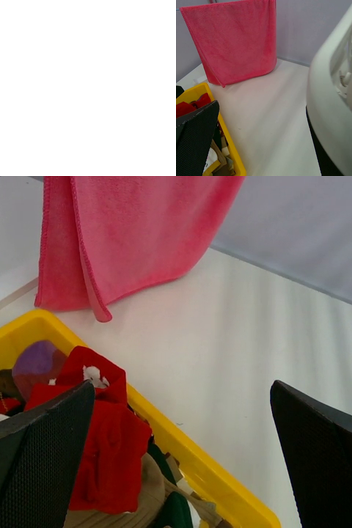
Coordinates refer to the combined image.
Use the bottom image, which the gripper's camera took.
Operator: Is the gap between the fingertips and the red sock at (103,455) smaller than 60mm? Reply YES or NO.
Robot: NO
